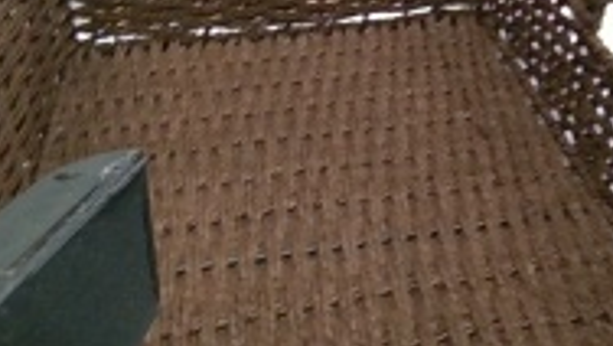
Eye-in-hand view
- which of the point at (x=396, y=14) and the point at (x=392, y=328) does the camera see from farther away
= point at (x=396, y=14)
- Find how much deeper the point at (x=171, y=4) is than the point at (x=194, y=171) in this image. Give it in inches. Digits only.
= 3.0
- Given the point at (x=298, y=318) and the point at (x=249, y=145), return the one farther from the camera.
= point at (x=249, y=145)
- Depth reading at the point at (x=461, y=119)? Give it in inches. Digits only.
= 14.2
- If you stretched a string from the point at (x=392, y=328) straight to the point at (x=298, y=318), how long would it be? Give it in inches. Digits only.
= 1.4
